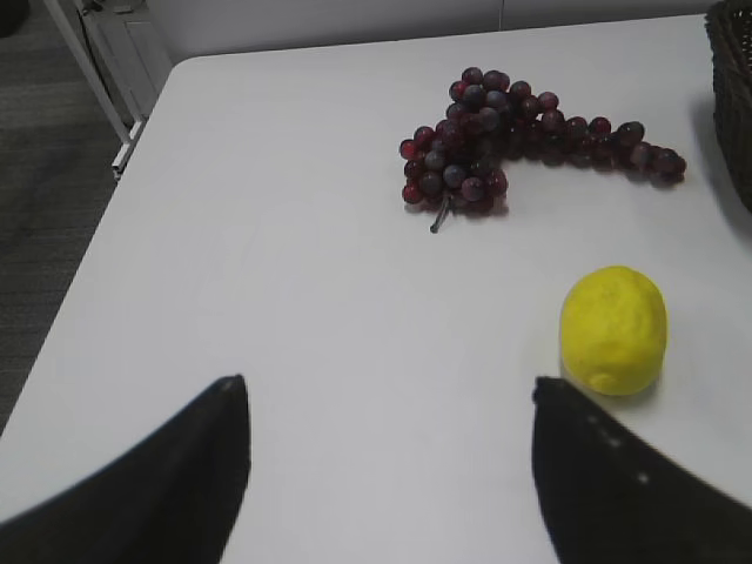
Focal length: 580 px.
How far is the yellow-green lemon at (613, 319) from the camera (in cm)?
32.1
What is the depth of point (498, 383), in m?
0.347
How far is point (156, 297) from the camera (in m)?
0.404
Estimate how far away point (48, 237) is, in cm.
141.3
